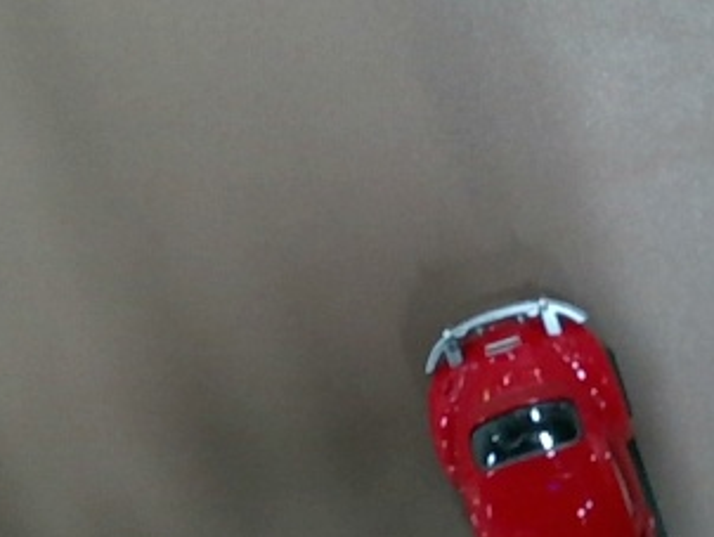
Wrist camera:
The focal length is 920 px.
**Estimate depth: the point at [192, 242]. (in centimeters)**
22.9 centimeters

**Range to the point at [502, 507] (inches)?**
7.7 inches

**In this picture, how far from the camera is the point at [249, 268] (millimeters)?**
227 millimeters

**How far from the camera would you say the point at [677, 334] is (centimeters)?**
21.0 centimeters

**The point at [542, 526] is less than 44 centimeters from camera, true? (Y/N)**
Y

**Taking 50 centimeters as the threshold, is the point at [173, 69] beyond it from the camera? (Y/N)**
N

